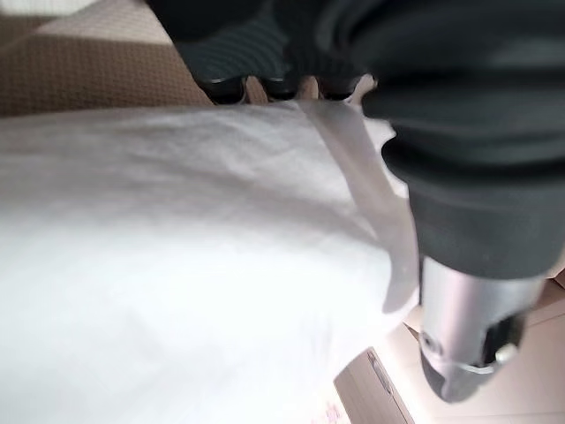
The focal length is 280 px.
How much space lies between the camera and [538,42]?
0.085 m

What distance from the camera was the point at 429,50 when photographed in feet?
0.323

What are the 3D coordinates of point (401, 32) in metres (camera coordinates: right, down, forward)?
(0.040, -0.070, 0.098)

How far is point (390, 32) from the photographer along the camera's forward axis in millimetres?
100

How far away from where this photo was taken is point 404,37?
98mm

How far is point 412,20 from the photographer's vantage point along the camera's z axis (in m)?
0.095

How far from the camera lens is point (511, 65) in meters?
0.092

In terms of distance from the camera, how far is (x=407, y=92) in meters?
0.110

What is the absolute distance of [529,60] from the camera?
0.295 ft

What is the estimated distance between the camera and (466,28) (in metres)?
0.090

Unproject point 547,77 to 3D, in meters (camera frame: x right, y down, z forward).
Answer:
(0.086, -0.050, 0.090)
